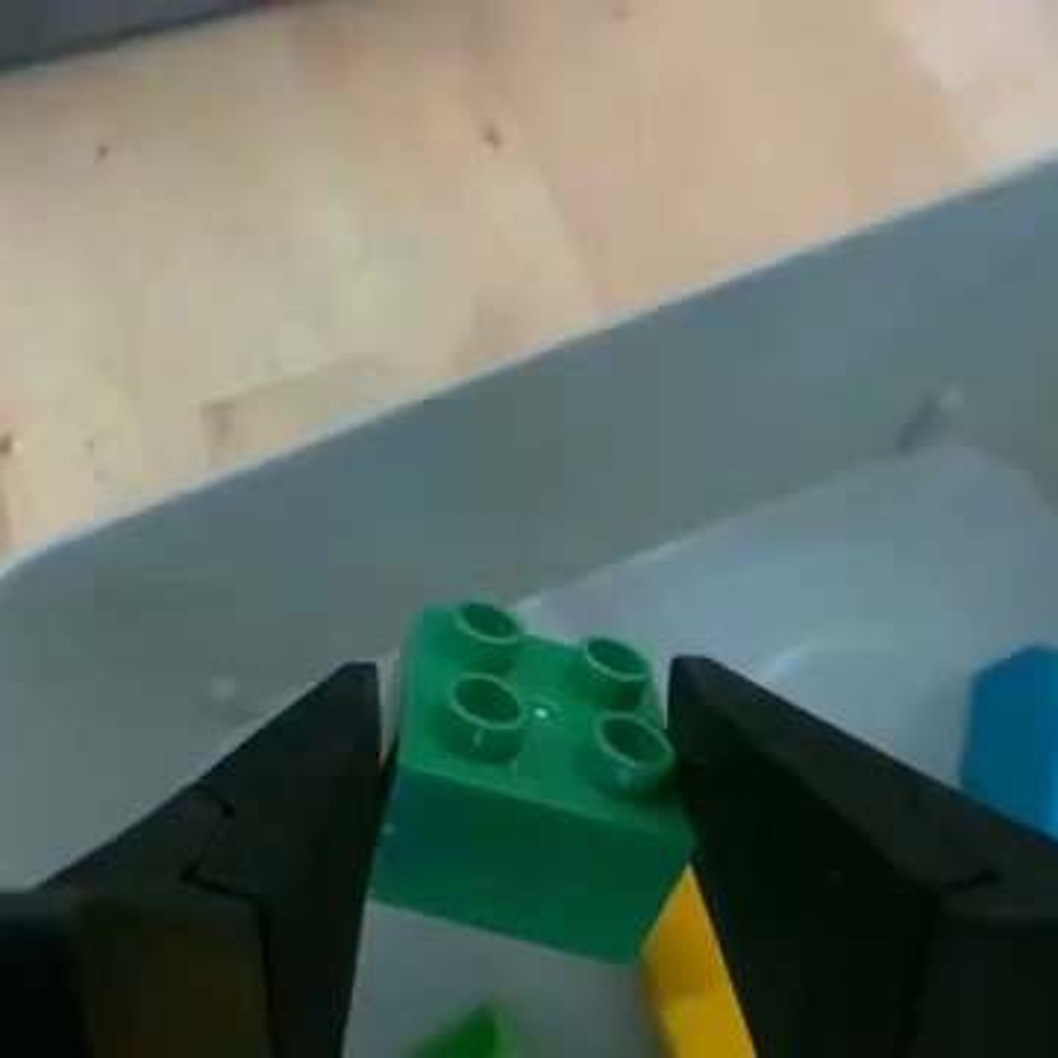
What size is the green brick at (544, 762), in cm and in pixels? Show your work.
Real span ≈ 3.3 cm
Edge pixels: (499, 933), (576, 643)
Apparent span = √((576 - 499)² + (933 - 643)²) = 300 px
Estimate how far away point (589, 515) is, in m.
0.164
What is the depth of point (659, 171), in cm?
22.4
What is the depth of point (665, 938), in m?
0.139
